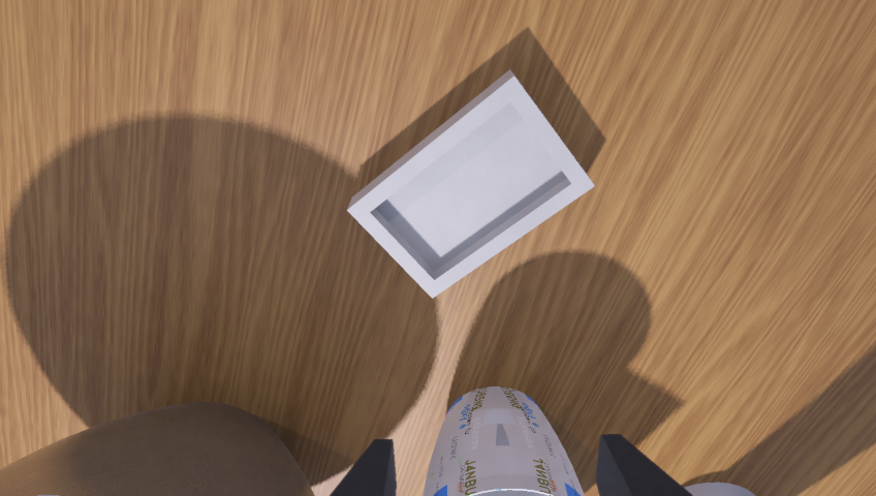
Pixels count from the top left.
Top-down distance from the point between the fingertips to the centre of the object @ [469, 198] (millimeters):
5 mm
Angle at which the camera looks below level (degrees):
63 deg
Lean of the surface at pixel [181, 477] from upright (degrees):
17 deg
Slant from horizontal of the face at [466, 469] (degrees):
86 deg
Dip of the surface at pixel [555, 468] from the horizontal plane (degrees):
85 deg
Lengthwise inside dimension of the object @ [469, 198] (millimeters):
91 mm
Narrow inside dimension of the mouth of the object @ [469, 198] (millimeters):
53 mm
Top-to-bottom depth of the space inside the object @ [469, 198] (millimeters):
10 mm
